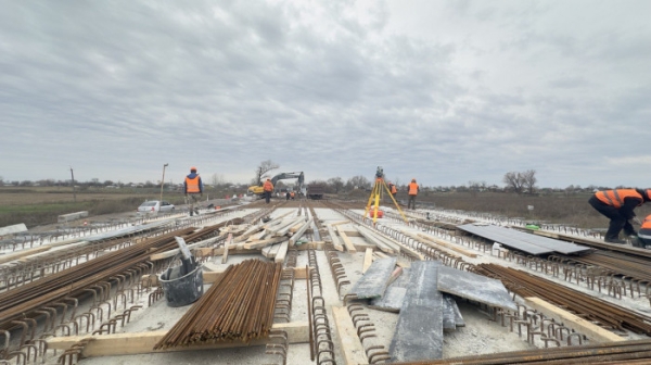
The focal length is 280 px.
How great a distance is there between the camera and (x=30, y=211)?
20.0 m

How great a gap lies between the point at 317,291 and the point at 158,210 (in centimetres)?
1499

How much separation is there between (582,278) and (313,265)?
4.74m

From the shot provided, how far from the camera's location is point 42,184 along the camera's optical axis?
75125 millimetres

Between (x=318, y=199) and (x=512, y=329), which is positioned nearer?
(x=512, y=329)

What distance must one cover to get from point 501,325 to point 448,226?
7603mm

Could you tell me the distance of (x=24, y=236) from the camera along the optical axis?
26.6 ft

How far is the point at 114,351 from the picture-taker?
8.72 ft

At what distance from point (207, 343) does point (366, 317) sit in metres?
1.74

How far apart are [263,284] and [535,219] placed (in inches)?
590

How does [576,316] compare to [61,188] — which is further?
[61,188]

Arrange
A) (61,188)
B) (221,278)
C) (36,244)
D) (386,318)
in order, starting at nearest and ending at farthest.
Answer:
(386,318) < (221,278) < (36,244) < (61,188)

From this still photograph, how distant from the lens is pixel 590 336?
9.17 ft

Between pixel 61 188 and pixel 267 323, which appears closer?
pixel 267 323

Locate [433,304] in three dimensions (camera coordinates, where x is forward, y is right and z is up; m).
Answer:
(3.11, 1.20, -1.36)

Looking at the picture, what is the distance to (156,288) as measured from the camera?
4207 mm

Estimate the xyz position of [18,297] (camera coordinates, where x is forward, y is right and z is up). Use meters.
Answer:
(3.56, -3.91, -1.46)

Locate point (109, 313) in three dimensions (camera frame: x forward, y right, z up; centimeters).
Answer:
(342, -265, -160)

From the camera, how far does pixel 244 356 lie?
103 inches

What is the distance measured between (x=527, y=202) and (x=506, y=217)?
17931 mm

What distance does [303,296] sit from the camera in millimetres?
4051

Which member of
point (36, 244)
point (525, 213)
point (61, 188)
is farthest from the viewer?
point (61, 188)

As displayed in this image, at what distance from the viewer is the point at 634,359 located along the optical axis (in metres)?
2.05
